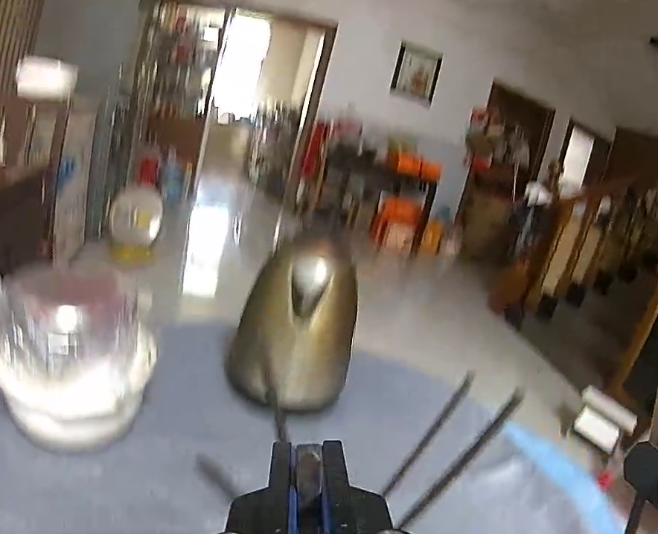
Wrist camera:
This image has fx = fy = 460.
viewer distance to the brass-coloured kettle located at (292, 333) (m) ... 0.53
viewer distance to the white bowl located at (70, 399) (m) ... 0.36
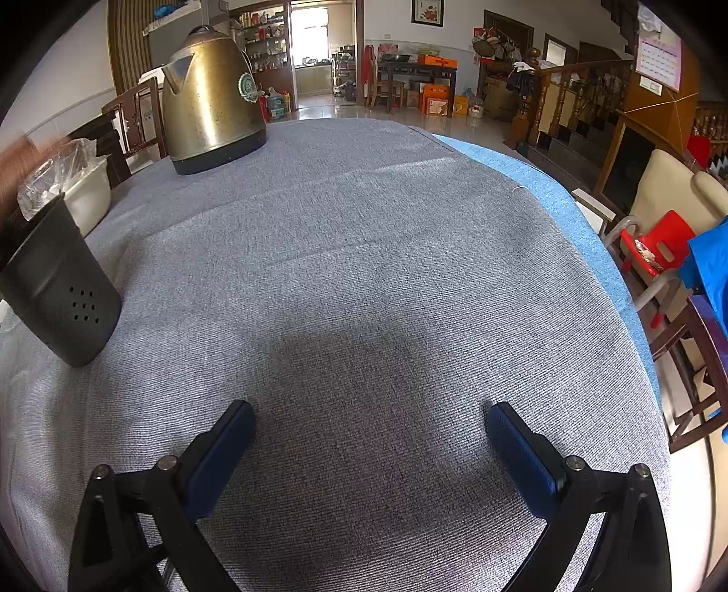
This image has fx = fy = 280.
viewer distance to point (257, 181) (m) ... 0.25
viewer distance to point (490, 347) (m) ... 0.13
